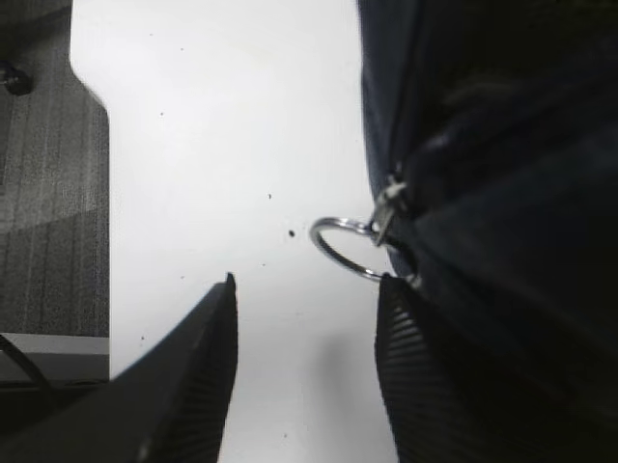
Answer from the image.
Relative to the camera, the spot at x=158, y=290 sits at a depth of 213 millimetres.
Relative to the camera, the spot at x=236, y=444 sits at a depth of 175 millimetres.
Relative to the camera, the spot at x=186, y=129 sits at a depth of 260 millimetres.
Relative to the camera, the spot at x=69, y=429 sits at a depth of 62 millimetres.
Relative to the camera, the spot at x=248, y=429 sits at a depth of 177 millimetres.
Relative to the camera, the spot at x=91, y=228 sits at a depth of 1153 millimetres.
